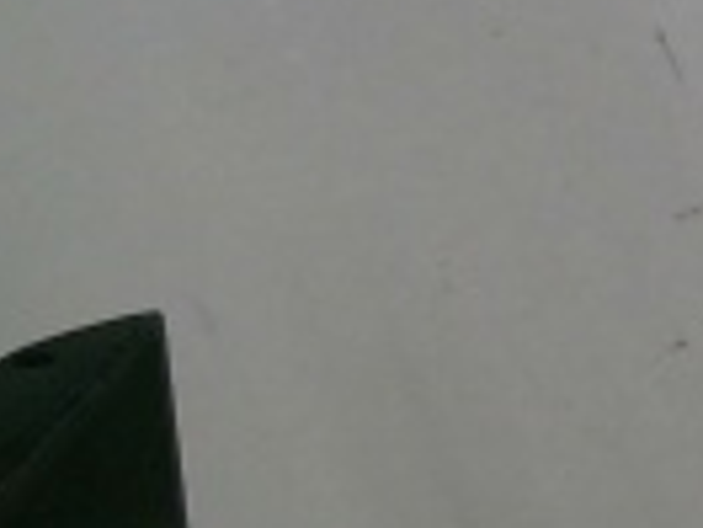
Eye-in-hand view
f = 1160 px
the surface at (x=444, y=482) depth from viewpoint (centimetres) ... 25.3
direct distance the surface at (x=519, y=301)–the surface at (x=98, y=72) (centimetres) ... 10.8
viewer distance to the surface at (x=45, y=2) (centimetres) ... 28.1
